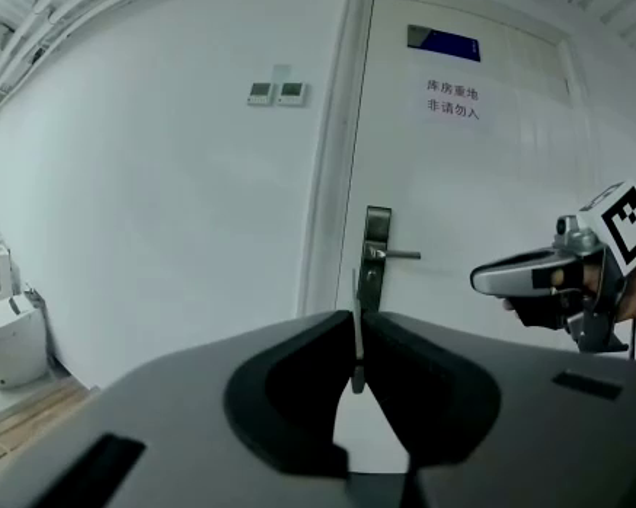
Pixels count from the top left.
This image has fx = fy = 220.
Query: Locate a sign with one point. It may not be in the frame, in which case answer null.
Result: x=456, y=99
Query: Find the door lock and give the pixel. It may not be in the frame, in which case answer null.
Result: x=376, y=261
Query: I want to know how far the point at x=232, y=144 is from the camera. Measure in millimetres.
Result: 660 millimetres
